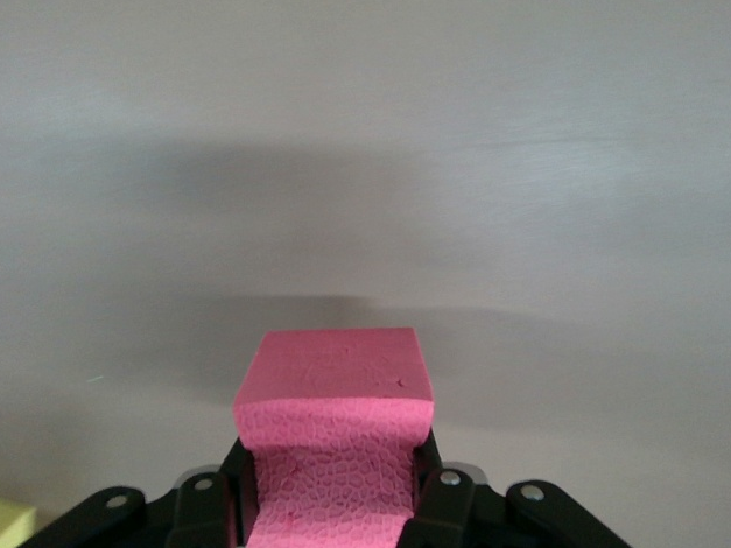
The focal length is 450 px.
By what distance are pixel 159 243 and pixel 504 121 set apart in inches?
7.36

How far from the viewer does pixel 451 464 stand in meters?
0.259

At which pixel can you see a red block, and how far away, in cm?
[336,378], 14.0 cm

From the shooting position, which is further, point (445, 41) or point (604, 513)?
point (604, 513)

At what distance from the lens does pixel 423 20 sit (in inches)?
8.27

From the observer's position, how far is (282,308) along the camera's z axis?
0.243 metres

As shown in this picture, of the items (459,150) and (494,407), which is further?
(494,407)

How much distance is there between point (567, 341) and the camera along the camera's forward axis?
0.788 feet

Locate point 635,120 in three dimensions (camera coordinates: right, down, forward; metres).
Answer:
(0.130, -0.074, 0.215)

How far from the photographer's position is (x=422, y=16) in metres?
0.210

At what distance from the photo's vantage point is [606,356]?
9.48 inches

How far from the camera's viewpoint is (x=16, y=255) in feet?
0.800

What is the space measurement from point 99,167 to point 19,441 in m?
0.175

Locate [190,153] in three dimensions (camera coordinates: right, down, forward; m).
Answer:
(-0.089, -0.061, 0.228)

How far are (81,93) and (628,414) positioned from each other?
335 mm

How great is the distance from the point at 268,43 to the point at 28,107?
12.7cm

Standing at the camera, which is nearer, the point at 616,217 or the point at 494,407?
the point at 616,217

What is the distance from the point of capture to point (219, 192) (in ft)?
0.759
